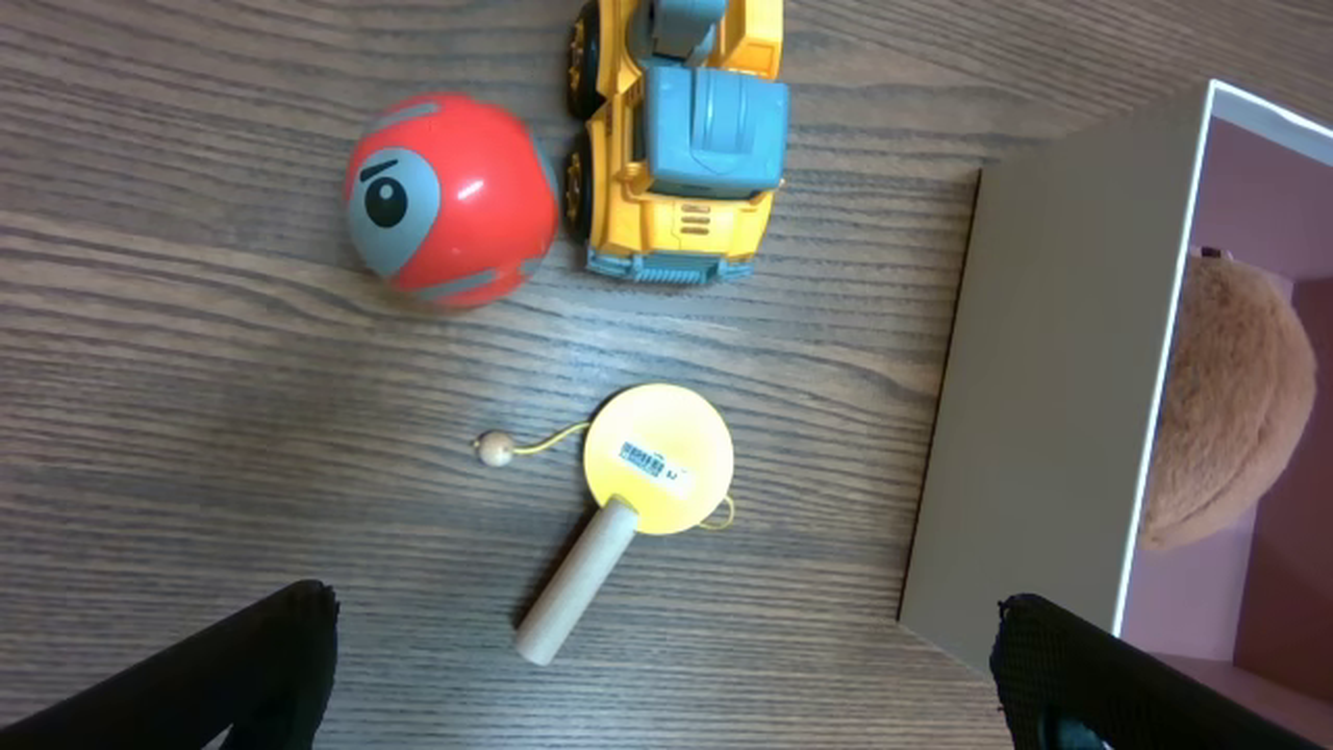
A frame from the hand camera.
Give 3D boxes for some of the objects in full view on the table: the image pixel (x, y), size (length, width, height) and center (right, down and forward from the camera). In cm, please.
yellow rattle drum: [659, 461], [9.8, 4.8, 1.9], [-1.3, 5.1, 23.0] cm

